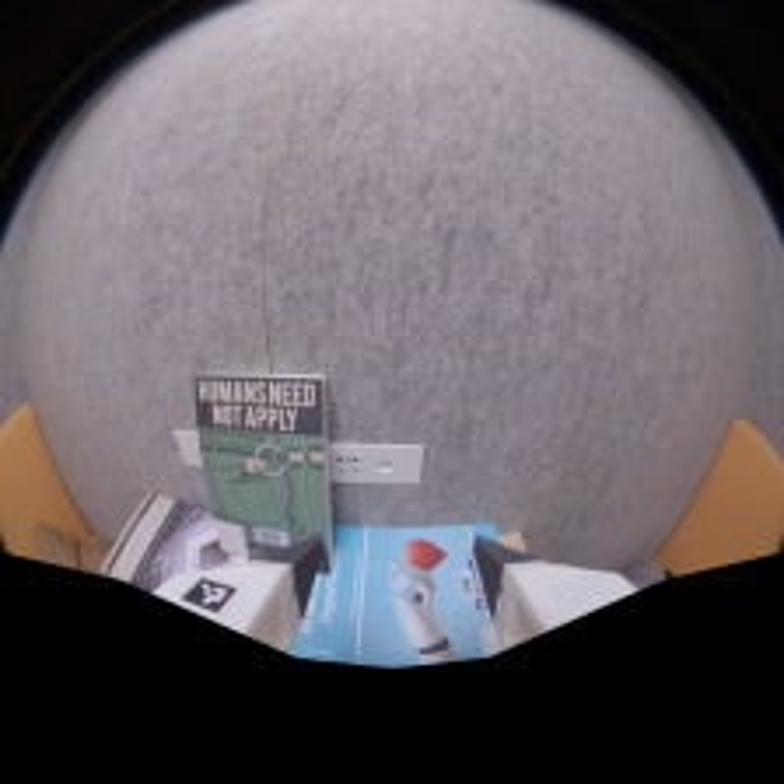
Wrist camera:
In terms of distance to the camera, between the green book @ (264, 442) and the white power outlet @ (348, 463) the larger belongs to the white power outlet.
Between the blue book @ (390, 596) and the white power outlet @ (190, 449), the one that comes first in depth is the blue book.
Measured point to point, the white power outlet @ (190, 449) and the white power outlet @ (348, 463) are 201 mm apart.
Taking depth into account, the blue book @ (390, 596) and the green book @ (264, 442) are 198 mm apart.
